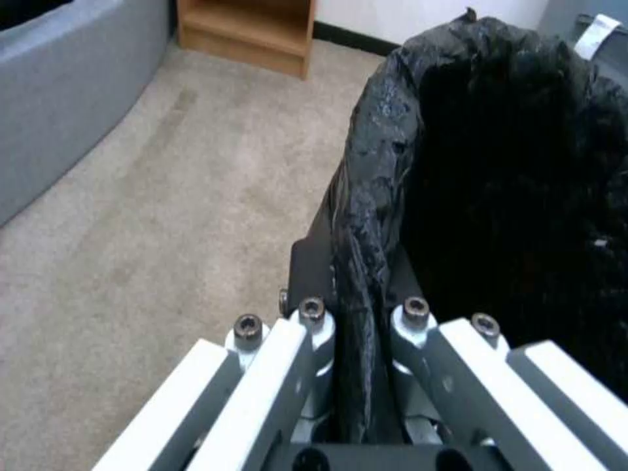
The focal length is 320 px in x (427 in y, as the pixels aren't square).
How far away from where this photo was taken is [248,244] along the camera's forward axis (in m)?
0.58

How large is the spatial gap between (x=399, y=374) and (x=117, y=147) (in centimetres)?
74.8

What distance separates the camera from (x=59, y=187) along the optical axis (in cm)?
57.9

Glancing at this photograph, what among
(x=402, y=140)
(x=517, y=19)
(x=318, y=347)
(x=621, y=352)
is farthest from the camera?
(x=517, y=19)

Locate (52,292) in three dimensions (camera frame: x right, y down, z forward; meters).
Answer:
(-0.381, 0.063, 0.464)

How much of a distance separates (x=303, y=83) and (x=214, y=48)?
11.30 inches

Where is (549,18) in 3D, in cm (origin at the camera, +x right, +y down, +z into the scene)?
(83.4, -57.1, 111.1)

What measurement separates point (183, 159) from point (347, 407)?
26.74 inches

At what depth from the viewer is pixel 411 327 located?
8.4 centimetres

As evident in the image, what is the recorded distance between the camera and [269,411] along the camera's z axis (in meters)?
0.06

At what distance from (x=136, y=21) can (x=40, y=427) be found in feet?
2.15

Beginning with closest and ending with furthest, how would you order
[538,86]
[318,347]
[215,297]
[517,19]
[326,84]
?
[318,347] → [538,86] → [215,297] → [326,84] → [517,19]

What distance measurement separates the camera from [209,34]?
96.6cm

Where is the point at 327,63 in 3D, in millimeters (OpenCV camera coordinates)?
(52, -448, 1112)

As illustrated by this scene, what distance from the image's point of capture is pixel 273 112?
86.4 cm

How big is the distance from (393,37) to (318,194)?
0.78 m

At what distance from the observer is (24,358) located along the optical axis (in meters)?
0.41

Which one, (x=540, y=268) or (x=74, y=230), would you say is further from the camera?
(x=74, y=230)

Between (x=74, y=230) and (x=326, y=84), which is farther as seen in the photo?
(x=326, y=84)

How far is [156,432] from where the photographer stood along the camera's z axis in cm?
6.1

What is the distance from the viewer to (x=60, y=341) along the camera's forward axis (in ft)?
1.40

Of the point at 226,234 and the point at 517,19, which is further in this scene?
the point at 517,19

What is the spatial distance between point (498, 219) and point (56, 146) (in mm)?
693
